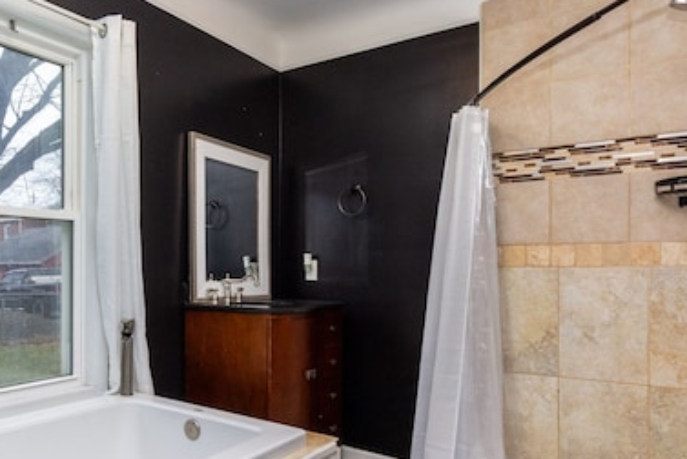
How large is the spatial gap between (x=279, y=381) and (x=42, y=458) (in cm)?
103

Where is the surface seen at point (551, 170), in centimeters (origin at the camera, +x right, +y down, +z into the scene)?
(92, -26, 270)

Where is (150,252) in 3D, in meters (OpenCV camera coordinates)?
(-0.91, 0.11, 2.49)

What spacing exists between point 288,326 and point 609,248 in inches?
56.2

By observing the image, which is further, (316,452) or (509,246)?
(509,246)

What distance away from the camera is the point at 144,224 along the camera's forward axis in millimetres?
2464

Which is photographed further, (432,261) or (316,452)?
(432,261)

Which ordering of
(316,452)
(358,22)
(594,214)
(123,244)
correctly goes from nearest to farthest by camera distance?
(316,452) → (123,244) → (594,214) → (358,22)

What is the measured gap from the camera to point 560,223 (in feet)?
8.75

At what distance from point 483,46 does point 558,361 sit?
1.55m

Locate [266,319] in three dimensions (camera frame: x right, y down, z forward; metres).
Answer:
(-0.35, 0.41, 2.45)

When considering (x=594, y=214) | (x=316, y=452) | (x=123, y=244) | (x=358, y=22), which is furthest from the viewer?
(x=358, y=22)

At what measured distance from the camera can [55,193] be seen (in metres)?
2.19

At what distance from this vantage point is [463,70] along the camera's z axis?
297 centimetres

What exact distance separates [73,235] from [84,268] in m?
0.15

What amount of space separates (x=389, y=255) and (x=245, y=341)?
97cm

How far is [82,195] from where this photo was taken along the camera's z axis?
2234 millimetres

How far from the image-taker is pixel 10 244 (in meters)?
1.99

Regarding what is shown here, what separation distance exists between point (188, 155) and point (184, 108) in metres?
0.24

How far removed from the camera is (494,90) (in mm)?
2858

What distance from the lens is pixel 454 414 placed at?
2.53 metres

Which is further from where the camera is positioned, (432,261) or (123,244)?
(432,261)

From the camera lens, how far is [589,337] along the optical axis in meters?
2.56
